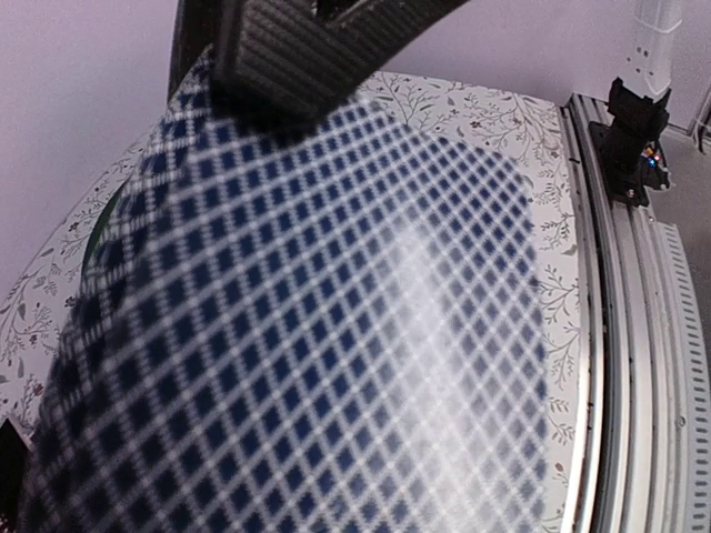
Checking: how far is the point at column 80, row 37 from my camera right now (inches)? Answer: 15.5 inches
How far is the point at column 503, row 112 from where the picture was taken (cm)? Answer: 56.0 centimetres
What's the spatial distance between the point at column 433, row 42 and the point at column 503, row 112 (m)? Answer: 0.215 metres
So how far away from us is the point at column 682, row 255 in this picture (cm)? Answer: 36.5 centimetres
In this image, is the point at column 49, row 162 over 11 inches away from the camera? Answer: Yes
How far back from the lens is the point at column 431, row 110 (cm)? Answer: 56.3 centimetres
